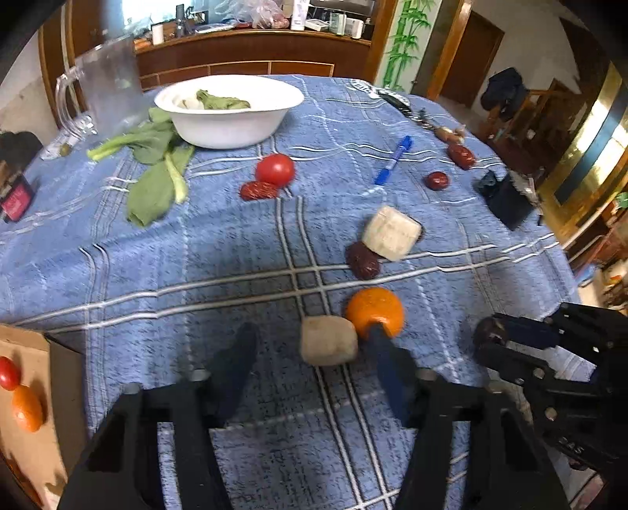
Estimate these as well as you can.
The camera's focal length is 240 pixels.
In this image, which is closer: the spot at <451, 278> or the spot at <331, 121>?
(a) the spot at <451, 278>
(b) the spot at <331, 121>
(a)
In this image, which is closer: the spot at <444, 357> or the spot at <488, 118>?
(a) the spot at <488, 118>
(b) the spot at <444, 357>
(b)
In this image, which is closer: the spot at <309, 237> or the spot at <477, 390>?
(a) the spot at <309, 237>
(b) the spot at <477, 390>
(b)
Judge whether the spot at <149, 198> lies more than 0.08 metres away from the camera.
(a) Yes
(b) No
(a)
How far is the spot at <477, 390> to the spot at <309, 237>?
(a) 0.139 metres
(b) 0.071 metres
(a)
